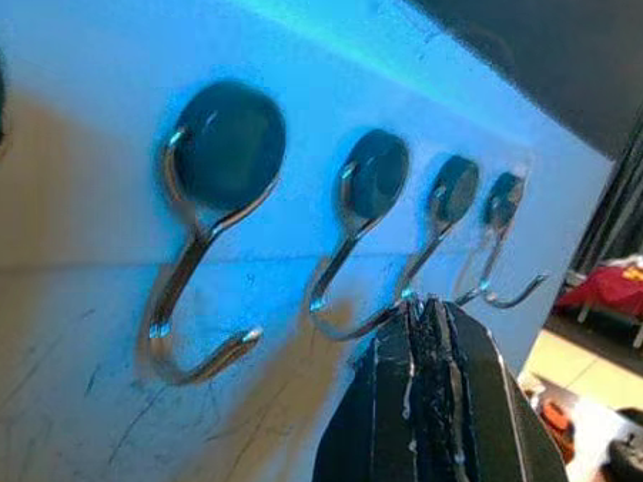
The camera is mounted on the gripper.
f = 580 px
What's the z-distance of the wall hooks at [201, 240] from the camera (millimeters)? approx. 87 mm
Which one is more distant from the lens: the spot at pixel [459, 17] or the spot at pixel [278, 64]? the spot at pixel [459, 17]
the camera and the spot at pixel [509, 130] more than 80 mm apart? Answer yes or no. yes
